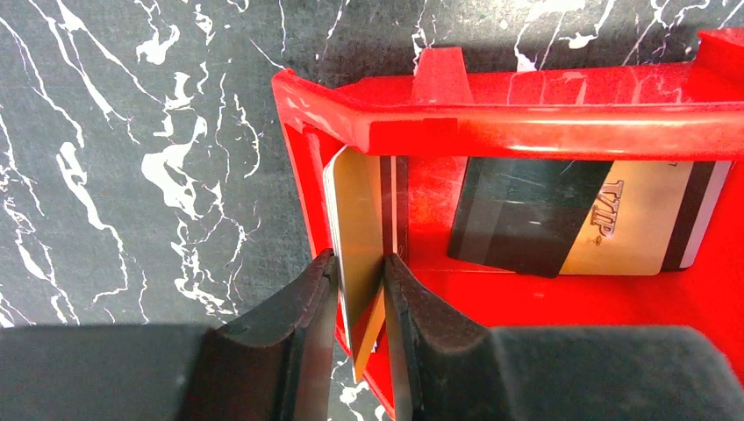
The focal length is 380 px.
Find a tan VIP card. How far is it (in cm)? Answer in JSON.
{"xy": [621, 243], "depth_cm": 16.8}
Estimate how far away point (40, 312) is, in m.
0.263
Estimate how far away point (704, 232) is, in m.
0.158
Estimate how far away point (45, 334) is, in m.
0.033
